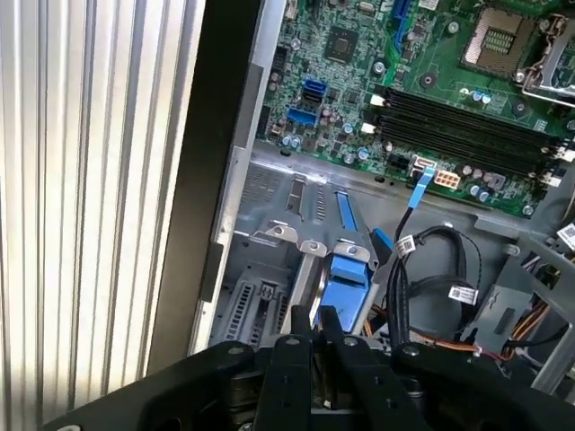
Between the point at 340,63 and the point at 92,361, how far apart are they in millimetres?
417

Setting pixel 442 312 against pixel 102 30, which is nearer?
pixel 102 30

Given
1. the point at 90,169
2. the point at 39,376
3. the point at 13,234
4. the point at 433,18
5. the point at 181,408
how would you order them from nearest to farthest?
the point at 181,408
the point at 433,18
the point at 90,169
the point at 13,234
the point at 39,376

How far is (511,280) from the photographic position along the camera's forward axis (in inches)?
12.13

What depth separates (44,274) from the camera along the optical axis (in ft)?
1.239

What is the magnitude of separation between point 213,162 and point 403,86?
0.640ft

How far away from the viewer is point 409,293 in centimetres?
31.7

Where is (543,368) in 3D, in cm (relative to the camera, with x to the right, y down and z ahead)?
(18.0, 10.5, 24.8)

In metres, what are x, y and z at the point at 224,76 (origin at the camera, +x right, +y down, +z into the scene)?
(-0.024, -0.054, 0.133)

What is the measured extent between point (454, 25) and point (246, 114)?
205 millimetres

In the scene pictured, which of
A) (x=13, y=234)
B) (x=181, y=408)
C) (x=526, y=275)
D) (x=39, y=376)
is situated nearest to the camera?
(x=181, y=408)

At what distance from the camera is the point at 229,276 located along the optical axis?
0.352 meters

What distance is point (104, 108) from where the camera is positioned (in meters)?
0.315

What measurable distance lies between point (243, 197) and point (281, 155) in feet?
0.356

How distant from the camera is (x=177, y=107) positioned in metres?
0.310

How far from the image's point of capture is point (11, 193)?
35.0 cm

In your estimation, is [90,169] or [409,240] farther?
[90,169]

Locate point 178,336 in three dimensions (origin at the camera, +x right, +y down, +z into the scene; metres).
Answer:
(-0.054, 0.058, 0.175)

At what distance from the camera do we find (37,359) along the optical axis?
41.7cm

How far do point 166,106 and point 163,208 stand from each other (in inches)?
3.78

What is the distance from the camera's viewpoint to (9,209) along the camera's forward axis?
0.356 meters

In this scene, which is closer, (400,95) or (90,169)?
(400,95)

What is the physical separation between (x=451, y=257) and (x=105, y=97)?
0.348 meters
